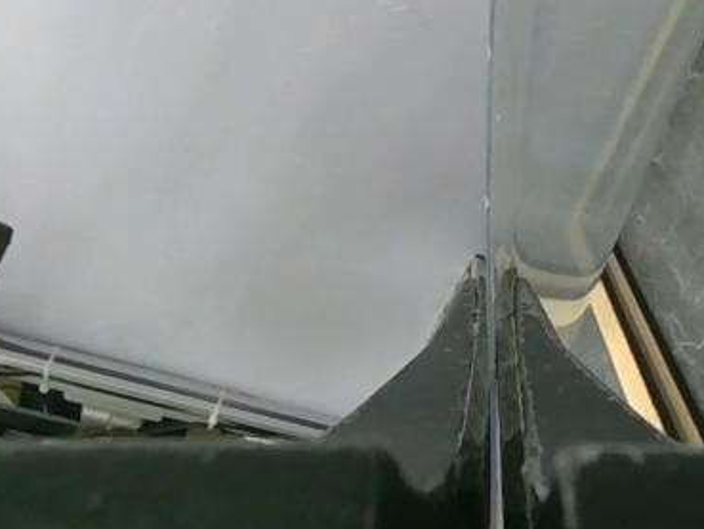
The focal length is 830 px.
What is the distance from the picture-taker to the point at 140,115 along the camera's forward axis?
2.392ft

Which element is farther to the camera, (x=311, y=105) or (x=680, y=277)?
(x=311, y=105)

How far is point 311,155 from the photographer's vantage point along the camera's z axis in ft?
2.410

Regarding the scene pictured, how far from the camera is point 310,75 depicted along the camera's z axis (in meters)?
0.682

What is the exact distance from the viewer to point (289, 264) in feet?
2.692

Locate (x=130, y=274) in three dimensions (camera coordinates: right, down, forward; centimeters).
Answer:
(-20.8, 0.7, 85.0)

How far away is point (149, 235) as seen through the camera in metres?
0.815

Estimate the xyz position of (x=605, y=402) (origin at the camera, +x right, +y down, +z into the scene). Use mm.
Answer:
(27, 15, 85)

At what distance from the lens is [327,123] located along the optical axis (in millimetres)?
711

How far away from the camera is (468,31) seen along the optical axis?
2.089 ft

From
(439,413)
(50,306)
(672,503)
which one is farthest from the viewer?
(50,306)

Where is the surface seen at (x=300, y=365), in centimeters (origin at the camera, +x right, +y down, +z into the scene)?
(-5.0, 10.6, 91.5)

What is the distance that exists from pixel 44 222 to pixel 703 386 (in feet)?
2.117

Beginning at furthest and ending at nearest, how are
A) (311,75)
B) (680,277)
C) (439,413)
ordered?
1. (311,75)
2. (680,277)
3. (439,413)

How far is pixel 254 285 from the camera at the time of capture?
84.3 centimetres

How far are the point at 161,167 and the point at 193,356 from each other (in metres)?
0.239

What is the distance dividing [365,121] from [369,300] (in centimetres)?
20.8

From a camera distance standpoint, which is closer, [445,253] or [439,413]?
[439,413]

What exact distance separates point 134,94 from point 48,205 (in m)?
0.155

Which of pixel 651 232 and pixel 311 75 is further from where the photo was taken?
pixel 311 75

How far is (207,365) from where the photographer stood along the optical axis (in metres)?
0.928

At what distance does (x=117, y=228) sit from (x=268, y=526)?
0.810 metres

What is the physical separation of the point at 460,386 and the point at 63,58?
2.227 ft
